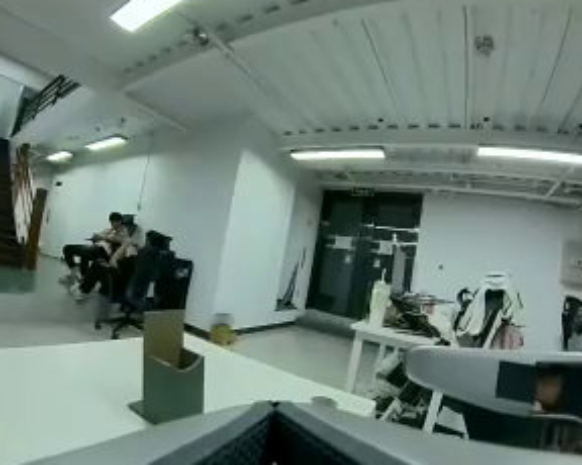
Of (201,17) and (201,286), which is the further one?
(201,286)

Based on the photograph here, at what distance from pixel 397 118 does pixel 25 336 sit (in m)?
4.356

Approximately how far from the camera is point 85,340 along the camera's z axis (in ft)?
7.782

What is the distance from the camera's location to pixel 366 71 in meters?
2.639

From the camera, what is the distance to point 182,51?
2.522 m

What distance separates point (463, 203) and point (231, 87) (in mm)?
3986

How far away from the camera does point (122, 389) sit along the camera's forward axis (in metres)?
0.457

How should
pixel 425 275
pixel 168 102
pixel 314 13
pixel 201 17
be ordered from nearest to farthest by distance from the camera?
pixel 314 13 → pixel 201 17 → pixel 168 102 → pixel 425 275

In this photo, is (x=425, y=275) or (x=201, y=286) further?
(x=425, y=275)

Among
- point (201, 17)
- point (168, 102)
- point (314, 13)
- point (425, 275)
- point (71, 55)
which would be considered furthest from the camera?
point (425, 275)

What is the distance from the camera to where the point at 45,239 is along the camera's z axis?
5157 millimetres

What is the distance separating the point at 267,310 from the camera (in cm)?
445.6

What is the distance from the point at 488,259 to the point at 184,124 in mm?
5066

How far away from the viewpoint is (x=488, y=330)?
149.6 cm

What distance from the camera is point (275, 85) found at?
3.070 meters

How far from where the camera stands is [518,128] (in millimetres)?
2905

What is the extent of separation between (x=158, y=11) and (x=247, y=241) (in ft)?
9.091

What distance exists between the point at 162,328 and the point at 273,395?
30.0 cm

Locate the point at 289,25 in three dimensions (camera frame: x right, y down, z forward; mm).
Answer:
(11, -1485, 1976)

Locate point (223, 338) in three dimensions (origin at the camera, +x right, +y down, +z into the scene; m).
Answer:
(-0.788, 1.246, 3.375)

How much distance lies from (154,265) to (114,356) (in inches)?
95.20

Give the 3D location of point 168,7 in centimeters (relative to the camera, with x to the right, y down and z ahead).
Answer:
(-72.5, -141.0, 157.7)

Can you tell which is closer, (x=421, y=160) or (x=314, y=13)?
(x=314, y=13)
